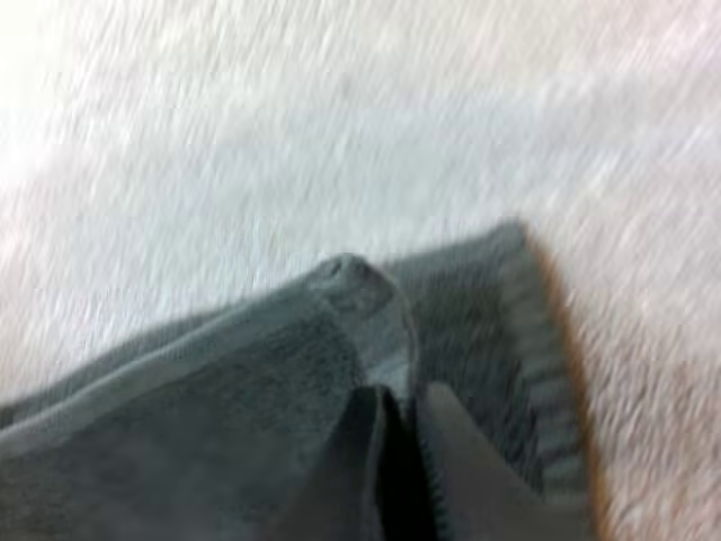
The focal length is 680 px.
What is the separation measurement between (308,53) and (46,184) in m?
0.153

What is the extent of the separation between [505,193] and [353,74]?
7.6cm

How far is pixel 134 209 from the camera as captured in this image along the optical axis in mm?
292

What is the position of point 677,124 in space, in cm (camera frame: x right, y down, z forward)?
(8.5, -4.3, 19.1)

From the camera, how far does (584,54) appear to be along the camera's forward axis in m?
0.205

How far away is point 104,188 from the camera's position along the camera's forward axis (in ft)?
1.003

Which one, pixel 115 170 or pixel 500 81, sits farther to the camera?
pixel 115 170

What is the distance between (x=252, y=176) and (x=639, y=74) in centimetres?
13.7

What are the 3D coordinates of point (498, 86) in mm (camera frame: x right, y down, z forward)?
(41, -61, 217)

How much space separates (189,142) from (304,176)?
0.066 m

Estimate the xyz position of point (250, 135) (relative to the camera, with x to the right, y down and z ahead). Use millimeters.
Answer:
(-45, -56, 266)

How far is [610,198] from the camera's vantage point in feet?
0.637

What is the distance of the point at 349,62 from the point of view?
0.250 m

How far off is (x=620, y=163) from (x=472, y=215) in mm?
45

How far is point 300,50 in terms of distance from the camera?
264mm

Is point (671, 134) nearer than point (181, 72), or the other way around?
point (671, 134)

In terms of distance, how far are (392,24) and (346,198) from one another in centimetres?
6.6

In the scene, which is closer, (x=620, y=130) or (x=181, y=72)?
(x=620, y=130)

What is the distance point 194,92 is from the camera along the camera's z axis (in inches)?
11.40

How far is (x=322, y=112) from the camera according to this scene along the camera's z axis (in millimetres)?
250

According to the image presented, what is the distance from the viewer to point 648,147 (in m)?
0.193
